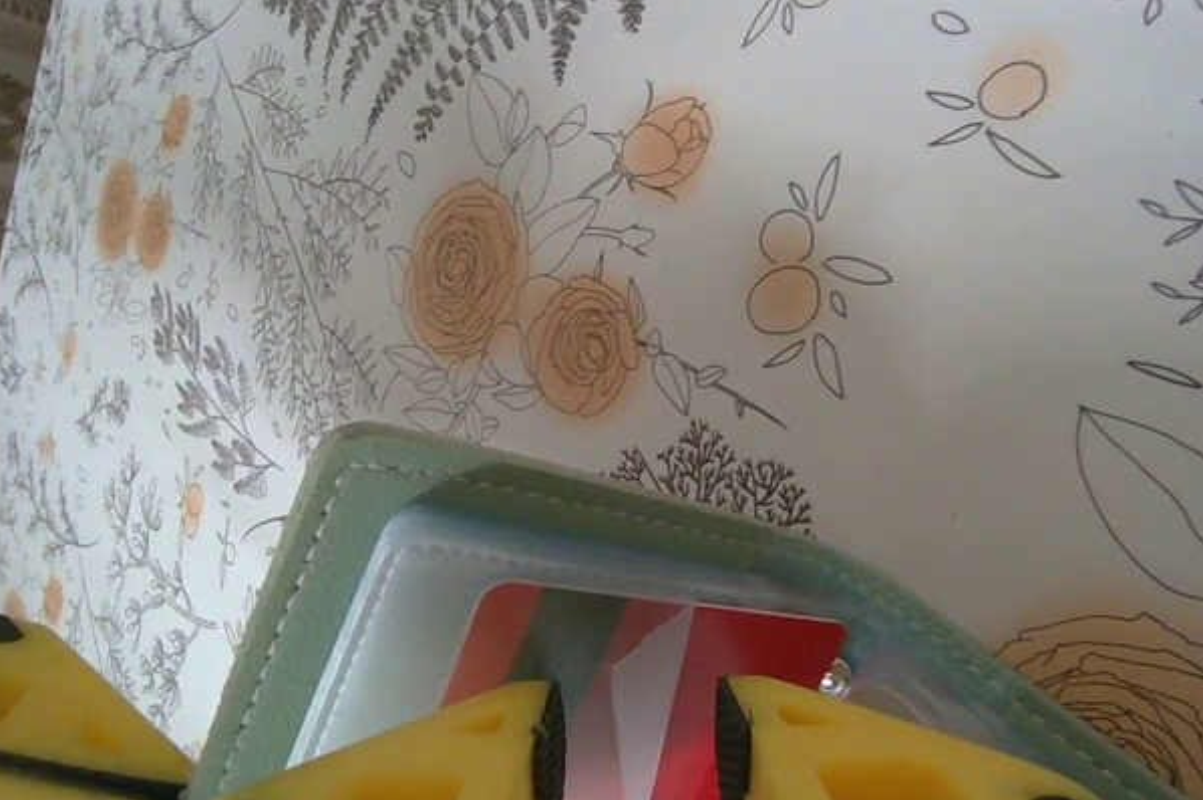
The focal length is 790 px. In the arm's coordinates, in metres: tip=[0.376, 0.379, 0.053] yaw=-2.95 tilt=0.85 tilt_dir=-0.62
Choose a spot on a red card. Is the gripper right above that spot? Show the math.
Red card: at (636, 666)
Where the gripper would land: (669, 705)
Error right in the picture ≈ -0.002 m
Error up in the picture ≈ 0.005 m
Picture right, in the arm's axes = (cos(yaw), sin(yaw)) = (cos(-2.95), sin(-2.95)) = (-0.982, -0.190)
Picture up, in the arm's axes = (-sin(yaw), cos(yaw)) = (0.190, -0.982)
Move = error right × picture right + error up × picture up = -0.002 × (-0.982, -0.190) + 0.005 × (0.190, -0.982) = (0.003, -0.005) m
Target = tip + move = (0.376, 0.379) + (0.003, -0.005) = (0.379, 0.374) m
Distance to move = √(0.003² + (-0.005)²) = 0.006 m
Lined up (within 0.02 m)? 0.006 < 0.02, so yes
